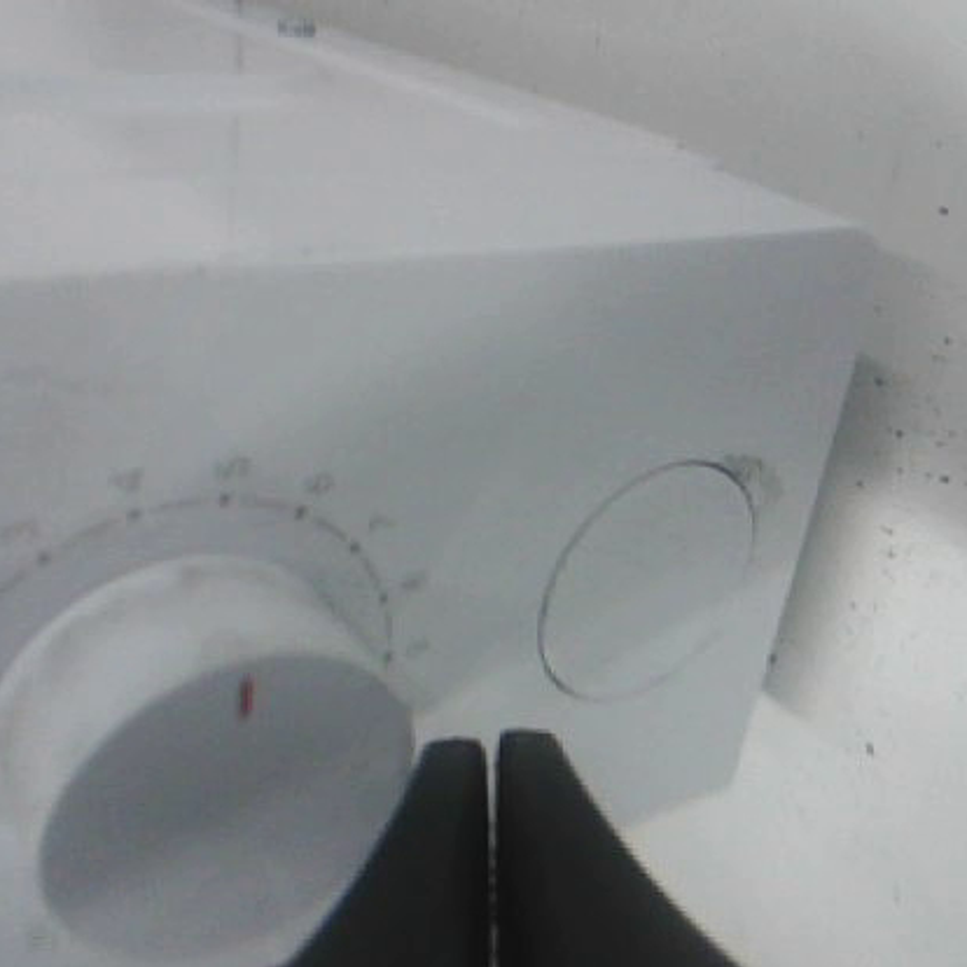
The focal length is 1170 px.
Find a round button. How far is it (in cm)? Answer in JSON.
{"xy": [641, 582], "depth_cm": 14.2}
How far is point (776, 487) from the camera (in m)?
0.149
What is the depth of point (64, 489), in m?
0.094
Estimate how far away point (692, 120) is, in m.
0.186
